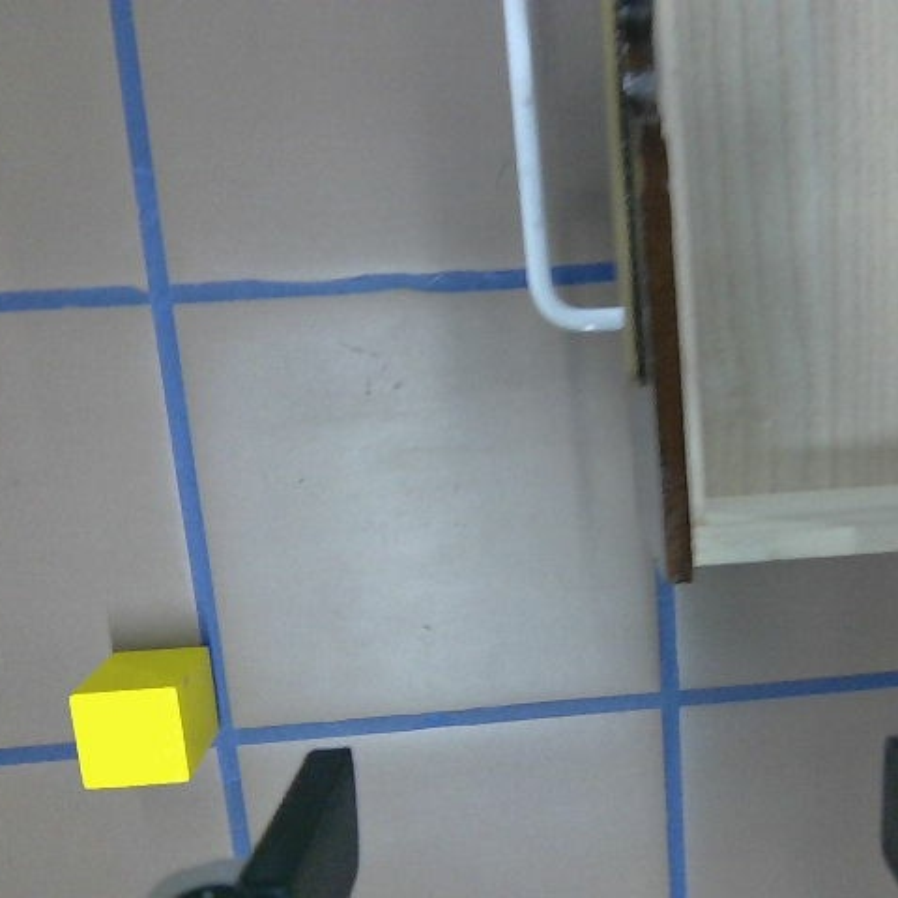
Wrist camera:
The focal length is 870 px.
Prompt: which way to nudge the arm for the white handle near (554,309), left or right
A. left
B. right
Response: A

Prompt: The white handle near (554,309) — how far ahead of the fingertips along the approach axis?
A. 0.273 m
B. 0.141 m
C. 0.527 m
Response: B

